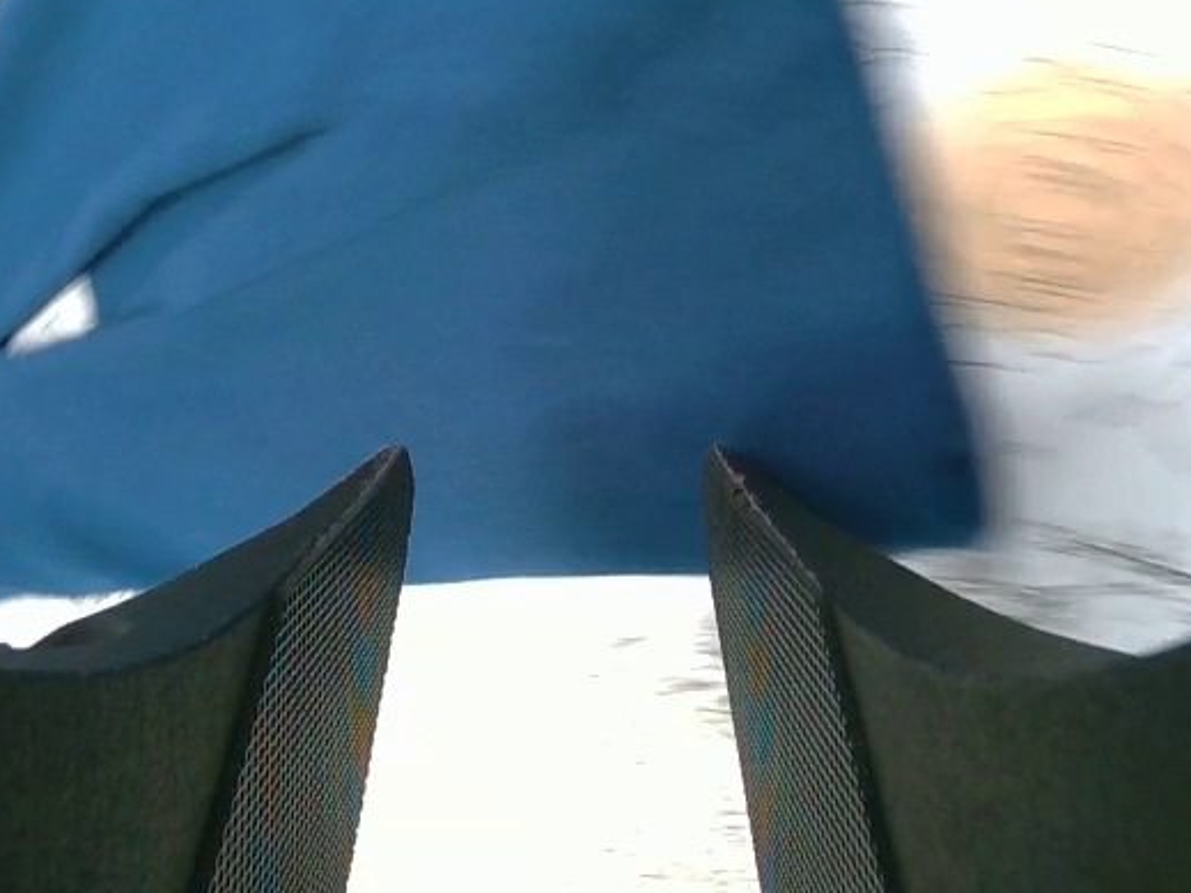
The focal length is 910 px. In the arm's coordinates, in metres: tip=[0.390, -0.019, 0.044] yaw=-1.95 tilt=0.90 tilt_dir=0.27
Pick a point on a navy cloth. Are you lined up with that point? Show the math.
Navy cloth: pixel (437, 118)
Spot straight below the gripper: (649, 428)
Offset right in the image ≈ -0.052 m
Offset up in the image ≈ 0.059 m
Image right, in the arm's axes = (cos(yaw), sin(yaw)) = (cos(-1.95), sin(-1.95)) = (-0.370, -0.929)
Image up, in the arm's axes = (-sin(yaw), cos(yaw)) = (0.929, -0.370)
Move = offset right · image right + offset up · image up = -0.052 · (-0.370, -0.929) + 0.059 · (0.929, -0.370) = (0.074, 0.026) m
Goal = tip + move = (0.390, -0.019) + (0.074, 0.026) = (0.464, 0.007) m
Length of the move = √(0.074² + 0.026²) = 0.078 m
Lined up (within 0.02 m)? 0.078 ≥ 0.02, so no
